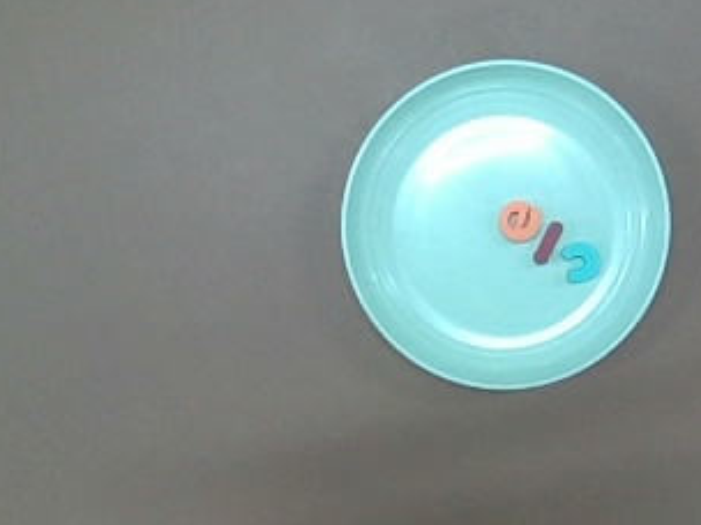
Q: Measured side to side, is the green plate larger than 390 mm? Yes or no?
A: no
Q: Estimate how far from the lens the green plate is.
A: 559 mm
